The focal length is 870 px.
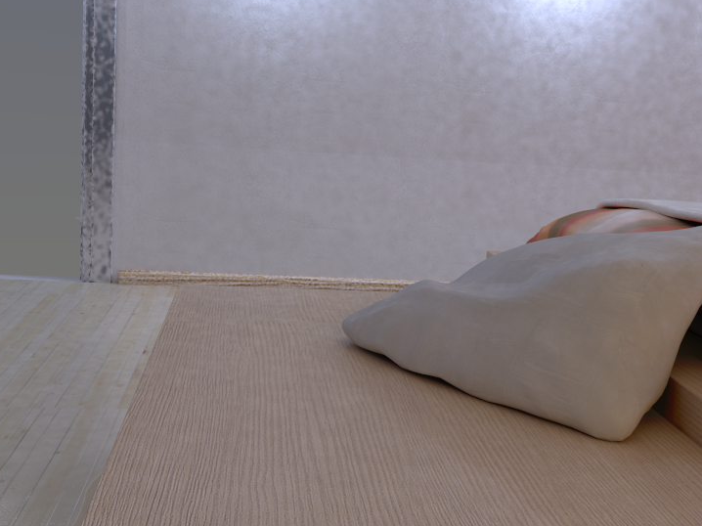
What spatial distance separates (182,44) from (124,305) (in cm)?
87

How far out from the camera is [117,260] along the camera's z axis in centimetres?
295

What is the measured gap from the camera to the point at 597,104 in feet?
9.90

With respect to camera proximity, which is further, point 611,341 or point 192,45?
point 192,45

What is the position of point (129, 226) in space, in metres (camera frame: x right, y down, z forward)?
(-0.74, -0.12, 2.93)

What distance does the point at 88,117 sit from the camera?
284cm

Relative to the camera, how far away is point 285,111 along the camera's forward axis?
291cm

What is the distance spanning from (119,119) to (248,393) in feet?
6.58

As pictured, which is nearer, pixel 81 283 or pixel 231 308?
pixel 231 308

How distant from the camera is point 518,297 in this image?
110 cm

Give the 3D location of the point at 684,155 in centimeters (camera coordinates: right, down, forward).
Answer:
(121, -39, 309)

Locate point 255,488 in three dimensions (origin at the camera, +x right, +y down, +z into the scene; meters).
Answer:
(-0.09, 0.21, 0.81)

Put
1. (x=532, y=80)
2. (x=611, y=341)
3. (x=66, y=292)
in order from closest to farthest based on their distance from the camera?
1. (x=611, y=341)
2. (x=66, y=292)
3. (x=532, y=80)

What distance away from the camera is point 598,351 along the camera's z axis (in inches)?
39.5

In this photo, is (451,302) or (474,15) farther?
(474,15)

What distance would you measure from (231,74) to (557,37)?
44.3 inches

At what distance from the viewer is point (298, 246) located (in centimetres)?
300

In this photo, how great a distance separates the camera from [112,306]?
265 centimetres

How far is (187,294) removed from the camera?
1548 mm

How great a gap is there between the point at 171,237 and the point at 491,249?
111 centimetres

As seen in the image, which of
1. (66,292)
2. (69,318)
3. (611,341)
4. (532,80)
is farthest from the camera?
(532,80)

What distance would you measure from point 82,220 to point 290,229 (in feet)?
2.27

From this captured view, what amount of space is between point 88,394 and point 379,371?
3.12 feet
